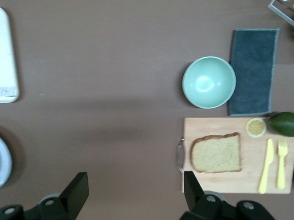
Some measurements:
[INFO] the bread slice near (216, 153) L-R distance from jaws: right: 22 centimetres
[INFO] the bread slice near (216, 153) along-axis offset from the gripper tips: 35 centimetres
